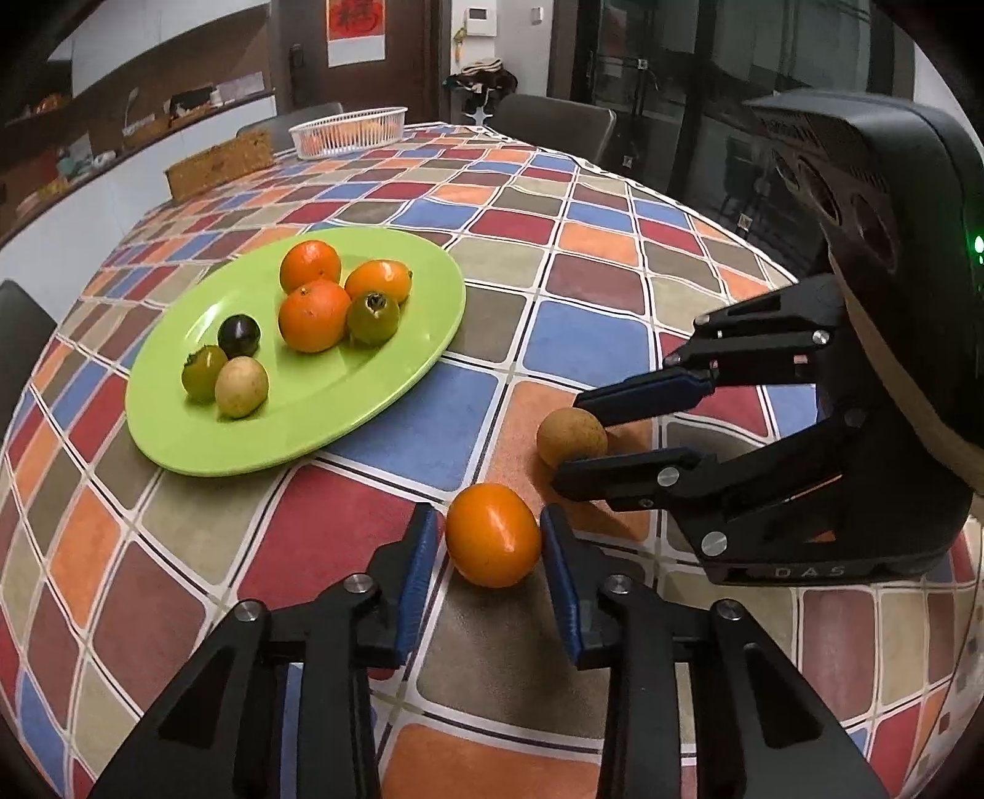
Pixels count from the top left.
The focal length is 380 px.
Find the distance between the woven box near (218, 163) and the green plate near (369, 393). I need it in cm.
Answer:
82.7 centimeters.
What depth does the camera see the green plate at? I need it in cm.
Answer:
15.1 centimeters.
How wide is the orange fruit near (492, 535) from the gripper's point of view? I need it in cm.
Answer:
2.9 centimeters.
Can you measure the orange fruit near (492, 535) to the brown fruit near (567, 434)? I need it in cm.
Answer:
5.1 centimeters.
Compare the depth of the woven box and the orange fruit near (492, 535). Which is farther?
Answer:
The woven box.
